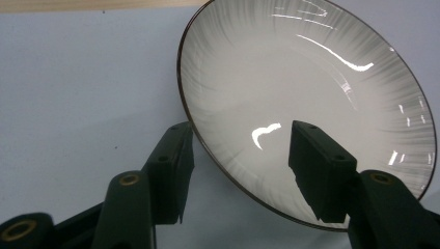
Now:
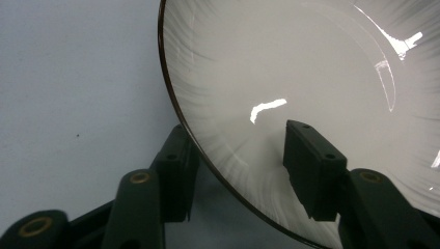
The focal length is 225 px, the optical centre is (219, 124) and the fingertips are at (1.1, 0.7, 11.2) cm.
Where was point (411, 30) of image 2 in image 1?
[368, 63]
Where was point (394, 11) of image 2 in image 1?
[355, 49]
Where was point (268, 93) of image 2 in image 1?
[261, 114]
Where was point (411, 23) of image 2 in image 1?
[368, 57]
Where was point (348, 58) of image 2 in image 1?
[321, 85]
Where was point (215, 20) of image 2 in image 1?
[216, 61]
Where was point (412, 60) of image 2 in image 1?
[371, 86]
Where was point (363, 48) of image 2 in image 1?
[332, 77]
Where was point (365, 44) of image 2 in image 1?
[334, 74]
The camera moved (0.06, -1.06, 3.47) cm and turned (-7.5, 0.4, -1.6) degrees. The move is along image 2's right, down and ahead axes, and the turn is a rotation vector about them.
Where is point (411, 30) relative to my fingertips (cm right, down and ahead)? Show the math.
In image 1: (368, 63)
Lens distortion: small
With the camera's turn undone = (368, 63) rotated by (7.5, -0.4, 1.6) degrees = (374, 35)
Shift in x = 374 - 411 = -37 px
Pixels from centre = 374 - 219 = 155 px
Depth = (focal length × move right - pixels from centre × move ahead) / shift = (225 × 0.06 - 155 × 3.47) / (-37) = (13.5 - 537.85) / (-37) = -524.35 / (-37) = 14.2 cm
Right of the camera = (x - centre x) × depth / focal length = (411 - 219) × 14.2 / 225 = 12.1 cm
Down from the camera = (y - centre y) × depth / focal length = (30 - 124) × 14.2 / 225 = -5.9 cm
From the fingertips = (right, down, depth) - fingertips = (12.1, -5.9, 14.2) - (1.1, 0.7, 11.2) = (11.0, -6.6, 3.0) cm
Would the fingertips close on that exact spot? no
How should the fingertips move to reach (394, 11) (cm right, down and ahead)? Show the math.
In image 1: (355, 49)
Lens distortion: small
With the camera's turn undone = (355, 49) rotated by (7.5, -0.4, 1.6) degrees = (363, 19)
Shift in x = 363 - 394 = -31 px
Pixels from centre = 363 - 219 = 144 px
Depth = (focal length × move right - pixels from centre × move ahead) / shift = (225 × 0.06 - 144 × 3.47) / (-31) = (13.5 - 499.68) / (-31) = -486.18 / (-31) = 15.7 cm
Right of the camera ≈ 12.4 cm
Down from the camera ≈ -7.9 cm
From the fingertips = (right, down, depth) - fingertips = (12.4, -7.9, 15.7) - (1.1, 0.7, 11.2) = (11.3, -8.6, 4.5) cm
Would the fingertips close on that exact spot? no
